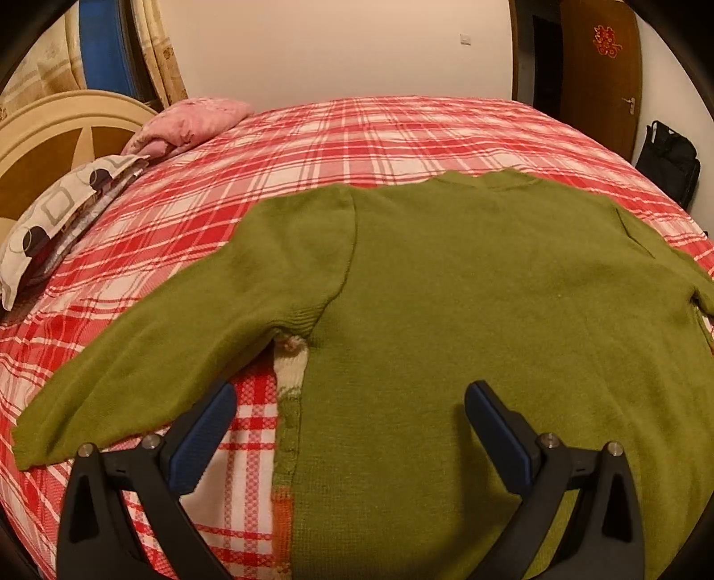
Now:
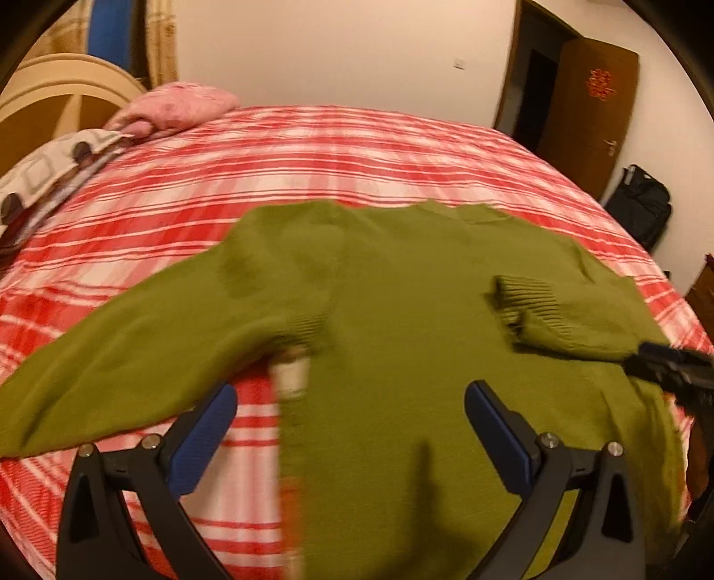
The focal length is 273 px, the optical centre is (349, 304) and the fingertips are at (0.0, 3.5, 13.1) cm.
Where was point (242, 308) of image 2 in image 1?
[243, 304]
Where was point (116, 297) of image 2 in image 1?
[130, 308]
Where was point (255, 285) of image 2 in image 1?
[259, 279]
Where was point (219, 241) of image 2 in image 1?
[229, 240]
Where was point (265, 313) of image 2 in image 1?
[266, 306]
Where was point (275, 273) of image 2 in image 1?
[280, 264]
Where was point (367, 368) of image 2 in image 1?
[375, 356]
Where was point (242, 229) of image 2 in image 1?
[249, 224]
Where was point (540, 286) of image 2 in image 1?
[578, 252]
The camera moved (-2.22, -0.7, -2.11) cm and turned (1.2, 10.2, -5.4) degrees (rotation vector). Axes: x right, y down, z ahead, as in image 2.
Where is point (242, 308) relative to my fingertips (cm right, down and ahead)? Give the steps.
Same point in image 1: (243, 304)
Lens distortion: small
Corrected for the turn = (243, 304) rotated by (-1.2, -10.2, 5.4) degrees = (183, 297)
Parallax in x = 183 - 242 = -59 px
Pixels from centre = 183 - 349 = -166 px
Depth = (focal length * move right - pixels from centre * move ahead) / parallax = (273 * (-2.22) - (-166) * (-2.11)) / (-59) = (-606.06 - 350.26) / (-59) = -956.32 / (-59) = 16.2 cm
Right of the camera ≈ -6.7 cm
Down from the camera ≈ 0.3 cm
From the fingertips = (right, down, depth) - fingertips = (-6.7, 0.3, 16.2) - (0.0, 3.5, 13.1) = (-6.7, -3.2, 3.1) cm
If I closed now, would that point be between the fingertips? no
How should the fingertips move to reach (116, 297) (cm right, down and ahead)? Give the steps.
Same point in image 1: (130, 308)
Lens distortion: noticeable, but triangulation still works here
Corrected for the turn = (130, 308) rotated by (-1.2, -10.2, 5.4) degrees = (36, 288)
Parallax in x = 36 - 116 = -80 px
Pixels from centre = 36 - 349 = -313 px
Depth = (focal length * move right - pixels from centre * move ahead) / parallax = (273 * (-2.22) - (-313) * (-2.11)) / (-80) = (-606.06 - 660.43) / (-80) = -1266.49 / (-80) = 15.8 cm
Right of the camera ≈ -18.5 cm
Down from the camera ≈ -0.5 cm
From the fingertips = (right, down, depth) - fingertips = (-18.5, -0.5, 15.8) - (0.0, 3.5, 13.1) = (-18.5, -4.0, 2.7) cm
If I closed now, would that point be between the fingertips? no
